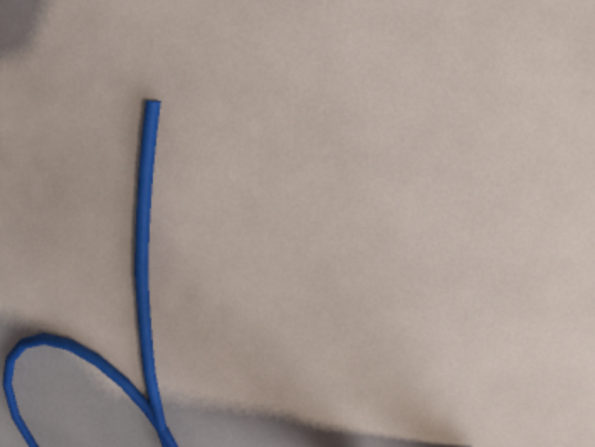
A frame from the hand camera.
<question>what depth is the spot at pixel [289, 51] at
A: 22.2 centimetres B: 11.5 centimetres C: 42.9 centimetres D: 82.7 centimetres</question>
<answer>B</answer>
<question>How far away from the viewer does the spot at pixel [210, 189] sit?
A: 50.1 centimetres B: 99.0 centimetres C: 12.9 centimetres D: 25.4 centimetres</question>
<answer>C</answer>
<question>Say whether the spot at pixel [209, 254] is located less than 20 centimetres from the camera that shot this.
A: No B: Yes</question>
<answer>B</answer>
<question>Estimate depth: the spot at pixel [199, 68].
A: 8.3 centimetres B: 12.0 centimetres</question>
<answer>B</answer>
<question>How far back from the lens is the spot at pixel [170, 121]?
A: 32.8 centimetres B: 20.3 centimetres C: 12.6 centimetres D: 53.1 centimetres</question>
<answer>C</answer>
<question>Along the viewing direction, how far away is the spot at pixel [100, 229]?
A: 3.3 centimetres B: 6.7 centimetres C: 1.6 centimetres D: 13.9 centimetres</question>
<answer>D</answer>
